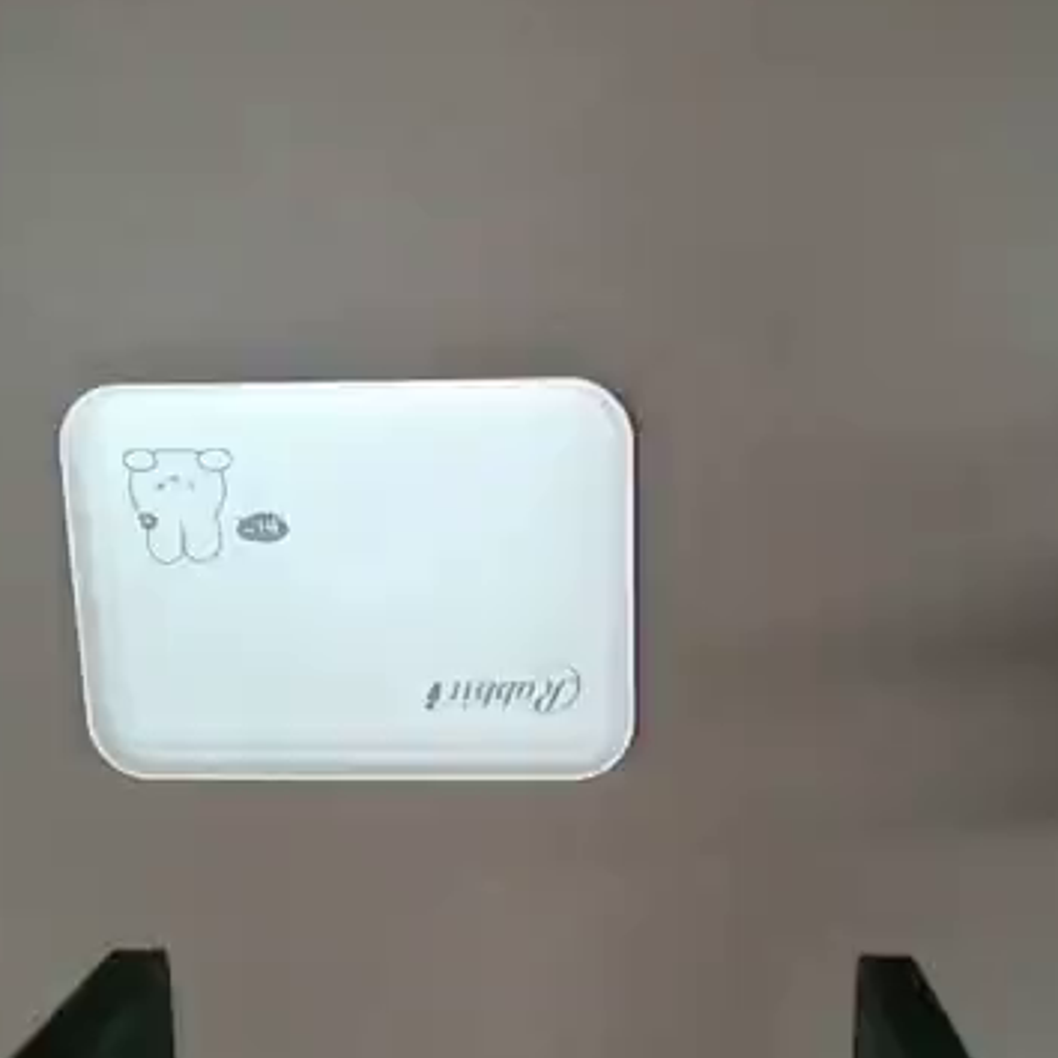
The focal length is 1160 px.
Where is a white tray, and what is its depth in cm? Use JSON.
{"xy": [342, 581], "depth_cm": 64.1}
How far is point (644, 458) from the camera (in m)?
0.62
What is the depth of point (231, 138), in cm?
59.7
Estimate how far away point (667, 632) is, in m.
0.64
